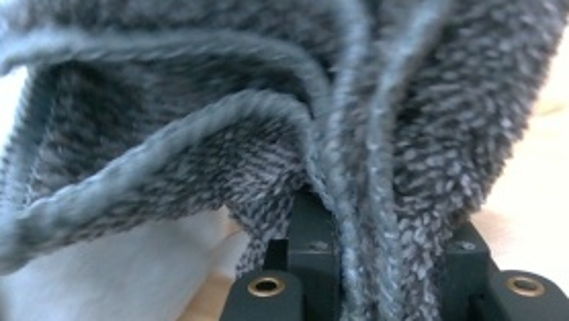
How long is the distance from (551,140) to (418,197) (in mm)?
95

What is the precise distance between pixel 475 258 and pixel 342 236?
0.076ft

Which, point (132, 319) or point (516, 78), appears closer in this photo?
point (516, 78)

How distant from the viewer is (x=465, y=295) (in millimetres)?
72

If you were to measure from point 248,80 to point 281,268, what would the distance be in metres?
0.037

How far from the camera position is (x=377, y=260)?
2.95 inches

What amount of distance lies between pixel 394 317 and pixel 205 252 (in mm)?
100

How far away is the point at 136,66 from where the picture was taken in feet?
0.293

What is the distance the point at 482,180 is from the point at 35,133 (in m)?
0.087

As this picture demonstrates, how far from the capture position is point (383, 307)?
72 millimetres

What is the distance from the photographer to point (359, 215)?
0.079 meters

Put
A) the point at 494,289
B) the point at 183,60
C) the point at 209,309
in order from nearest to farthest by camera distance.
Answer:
1. the point at 494,289
2. the point at 183,60
3. the point at 209,309

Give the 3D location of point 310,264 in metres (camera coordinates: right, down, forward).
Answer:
(0.004, 0.017, 0.073)

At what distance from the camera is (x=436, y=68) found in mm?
75

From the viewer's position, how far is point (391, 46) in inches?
2.97

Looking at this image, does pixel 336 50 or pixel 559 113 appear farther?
pixel 559 113

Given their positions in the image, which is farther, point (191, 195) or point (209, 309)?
point (209, 309)

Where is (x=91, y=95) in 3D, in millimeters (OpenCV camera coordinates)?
(-38, -13, 93)

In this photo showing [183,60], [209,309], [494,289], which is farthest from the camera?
[209,309]

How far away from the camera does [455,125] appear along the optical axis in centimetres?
7.6

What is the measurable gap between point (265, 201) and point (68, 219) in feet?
0.120

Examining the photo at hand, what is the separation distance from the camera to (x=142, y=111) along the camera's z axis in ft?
0.315

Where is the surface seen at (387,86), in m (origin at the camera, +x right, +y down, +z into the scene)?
(0.018, -0.013, 0.076)
